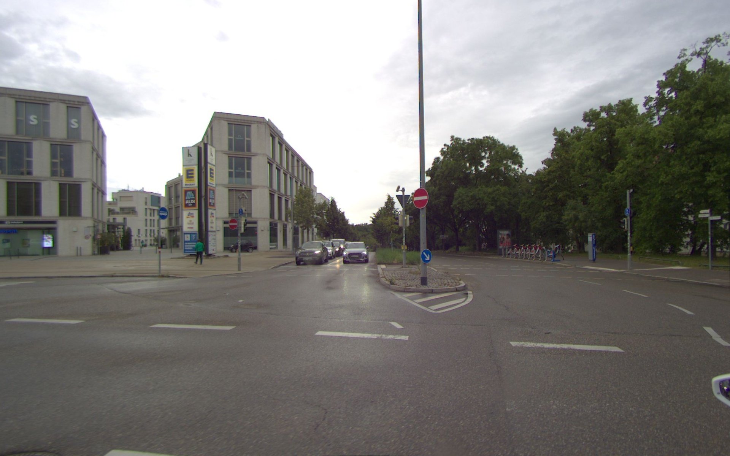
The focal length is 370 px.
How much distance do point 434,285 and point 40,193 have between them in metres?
45.5

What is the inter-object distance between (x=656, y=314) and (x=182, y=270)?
17.9 metres

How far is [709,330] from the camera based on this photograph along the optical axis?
629 centimetres

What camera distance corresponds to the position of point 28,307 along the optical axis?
27.2 feet

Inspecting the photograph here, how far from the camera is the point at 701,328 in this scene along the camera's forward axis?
6.37 meters

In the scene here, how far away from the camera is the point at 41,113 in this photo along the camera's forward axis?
39.1 meters

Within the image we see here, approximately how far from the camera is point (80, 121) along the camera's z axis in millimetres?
40007

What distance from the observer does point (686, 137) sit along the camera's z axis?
22.5 meters

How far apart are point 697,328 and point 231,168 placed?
46.9 meters

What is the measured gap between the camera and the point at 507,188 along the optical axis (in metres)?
41.3

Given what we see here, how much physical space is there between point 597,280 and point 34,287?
19.1m

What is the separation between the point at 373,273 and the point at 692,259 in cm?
1875

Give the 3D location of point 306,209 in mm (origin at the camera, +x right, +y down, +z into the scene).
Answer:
(-6955, -2257, 42426)

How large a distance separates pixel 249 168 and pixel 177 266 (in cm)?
2840

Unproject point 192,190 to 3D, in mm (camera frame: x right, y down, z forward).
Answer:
(-15723, -3450, 33595)

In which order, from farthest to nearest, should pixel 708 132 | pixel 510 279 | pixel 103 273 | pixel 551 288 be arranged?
pixel 708 132
pixel 103 273
pixel 510 279
pixel 551 288

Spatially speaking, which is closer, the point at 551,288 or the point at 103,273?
the point at 551,288

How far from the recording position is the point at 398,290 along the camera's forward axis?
34.6ft

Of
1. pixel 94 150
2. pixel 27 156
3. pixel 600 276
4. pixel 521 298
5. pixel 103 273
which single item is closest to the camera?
pixel 521 298

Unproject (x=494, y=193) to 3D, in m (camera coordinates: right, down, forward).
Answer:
(12.80, -3.63, 37.98)

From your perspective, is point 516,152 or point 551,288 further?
point 516,152

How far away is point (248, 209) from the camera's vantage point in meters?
47.4

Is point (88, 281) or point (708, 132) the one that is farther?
point (708, 132)
